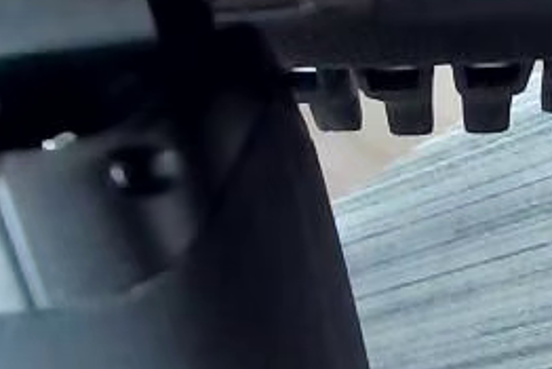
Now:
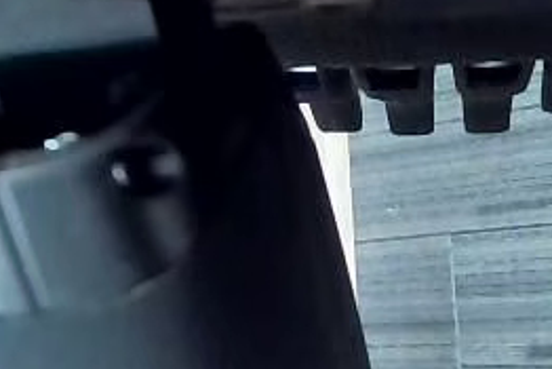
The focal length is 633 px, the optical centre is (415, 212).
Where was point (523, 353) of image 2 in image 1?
out of view
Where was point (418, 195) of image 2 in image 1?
out of view
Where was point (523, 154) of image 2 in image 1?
[428, 323]
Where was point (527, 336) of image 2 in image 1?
out of view
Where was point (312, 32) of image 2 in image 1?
on the gripper
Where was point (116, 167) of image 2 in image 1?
on the gripper
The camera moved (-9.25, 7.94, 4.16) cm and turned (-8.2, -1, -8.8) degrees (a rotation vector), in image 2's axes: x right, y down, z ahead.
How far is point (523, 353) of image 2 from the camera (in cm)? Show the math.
Match in image 1: out of view, so can't triangulate
Depth by eye ≈ 62.0 cm
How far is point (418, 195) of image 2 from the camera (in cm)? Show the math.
Match in image 1: out of view, so can't triangulate
Depth by eye ≈ 67.2 cm
